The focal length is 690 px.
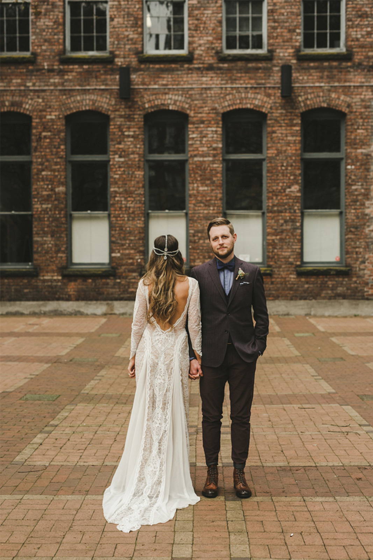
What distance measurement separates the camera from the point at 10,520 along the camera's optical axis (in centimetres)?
491

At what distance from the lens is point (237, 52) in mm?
16812

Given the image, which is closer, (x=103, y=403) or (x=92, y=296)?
(x=103, y=403)

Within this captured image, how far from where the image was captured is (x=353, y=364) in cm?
1105

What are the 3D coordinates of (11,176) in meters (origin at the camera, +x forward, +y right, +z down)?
(17.59, -4.49, -2.65)

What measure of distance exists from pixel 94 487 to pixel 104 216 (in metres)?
12.3

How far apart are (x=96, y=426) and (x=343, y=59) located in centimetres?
1252

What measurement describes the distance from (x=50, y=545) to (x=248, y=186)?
13.6 metres

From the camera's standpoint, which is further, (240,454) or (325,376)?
(325,376)

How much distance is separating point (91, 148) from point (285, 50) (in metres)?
5.34

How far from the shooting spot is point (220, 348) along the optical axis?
5.42 metres

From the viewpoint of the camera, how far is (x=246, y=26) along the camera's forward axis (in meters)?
17.0

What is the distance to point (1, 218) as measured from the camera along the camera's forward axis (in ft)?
58.0

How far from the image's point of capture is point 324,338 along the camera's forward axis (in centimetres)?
1372

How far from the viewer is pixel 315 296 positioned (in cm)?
1702

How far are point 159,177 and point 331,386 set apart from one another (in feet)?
30.3

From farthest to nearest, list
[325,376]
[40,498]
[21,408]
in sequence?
[325,376], [21,408], [40,498]

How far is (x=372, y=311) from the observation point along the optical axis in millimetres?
17000

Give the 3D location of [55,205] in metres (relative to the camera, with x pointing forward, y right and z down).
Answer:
(17.19, -3.29, -1.86)

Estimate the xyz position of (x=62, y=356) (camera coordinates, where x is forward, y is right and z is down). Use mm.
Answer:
(11867, -2148, 1318)

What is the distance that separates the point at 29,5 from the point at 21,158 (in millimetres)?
3781

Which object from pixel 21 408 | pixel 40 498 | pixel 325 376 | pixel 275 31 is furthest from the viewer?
pixel 275 31

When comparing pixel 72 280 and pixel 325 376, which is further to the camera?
pixel 72 280
